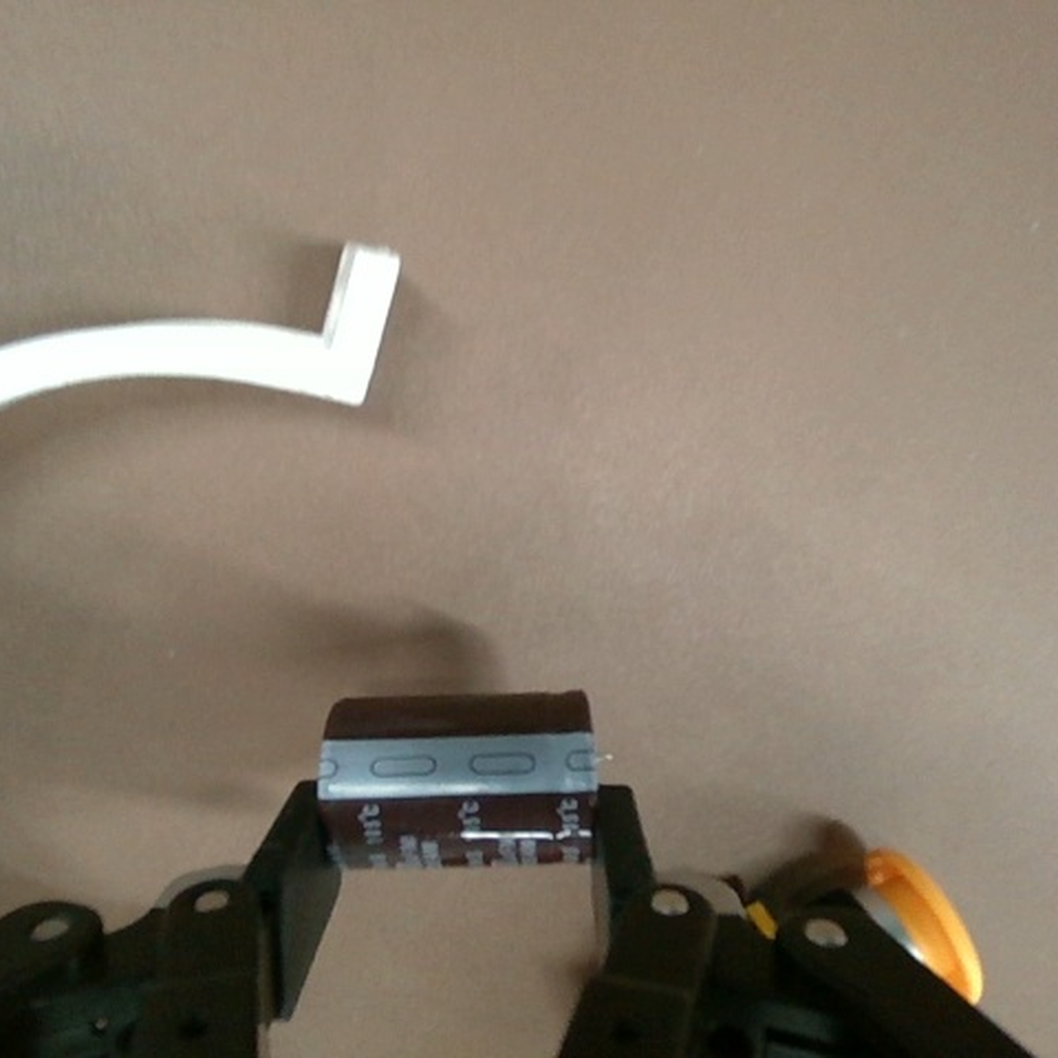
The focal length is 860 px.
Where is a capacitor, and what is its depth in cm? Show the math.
Pixel: (459, 787)
Edges: (316, 785), (598, 777)
Apparent size = sqrt((598 - 316)^2 + (785 - 777)^2) = 282 px
Real size ≈ 4.6 cm
Distance from the camera = focal length * real size / apparent size = 860 * 4.6 / 282 = 14.0 cm
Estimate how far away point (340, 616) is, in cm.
17.1
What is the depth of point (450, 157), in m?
0.16
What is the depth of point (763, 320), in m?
0.18
